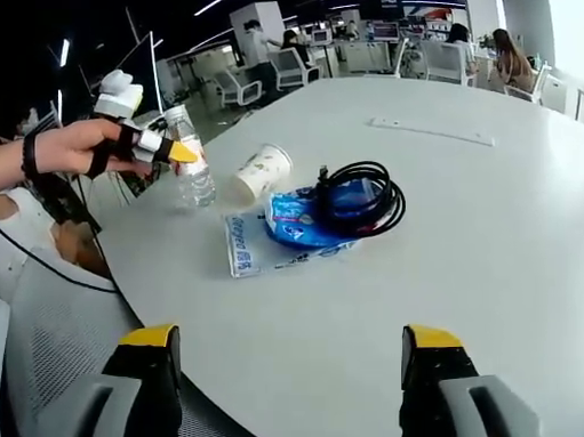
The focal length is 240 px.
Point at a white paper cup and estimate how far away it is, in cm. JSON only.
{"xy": [271, 164], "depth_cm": 35.5}
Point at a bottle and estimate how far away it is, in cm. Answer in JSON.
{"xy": [193, 176], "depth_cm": 35.4}
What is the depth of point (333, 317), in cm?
20.7
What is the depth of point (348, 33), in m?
3.492
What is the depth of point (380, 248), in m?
0.250
